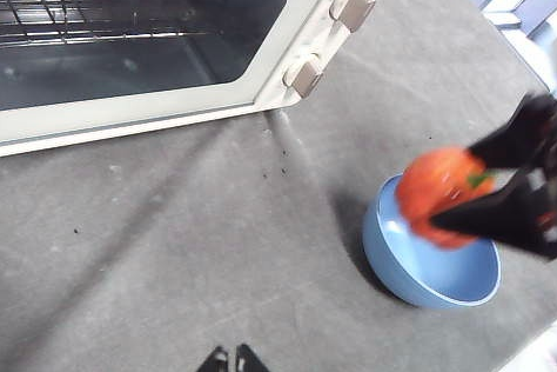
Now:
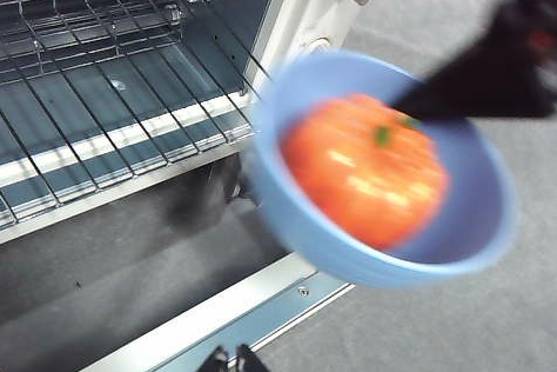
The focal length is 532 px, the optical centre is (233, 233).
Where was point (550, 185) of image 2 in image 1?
hidden
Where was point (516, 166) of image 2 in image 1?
hidden
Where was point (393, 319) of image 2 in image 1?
[337, 303]
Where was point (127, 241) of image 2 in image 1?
[122, 201]
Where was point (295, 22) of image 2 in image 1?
[294, 38]
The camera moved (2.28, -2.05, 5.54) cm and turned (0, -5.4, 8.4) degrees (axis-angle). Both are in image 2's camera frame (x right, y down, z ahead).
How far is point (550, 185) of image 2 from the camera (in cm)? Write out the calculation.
Match in image 1: hidden, so can't triangulate
Depth by eye: about 53.6 cm
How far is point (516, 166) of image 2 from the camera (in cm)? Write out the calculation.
Match in image 1: hidden, so can't triangulate
Depth by eye: about 53.7 cm
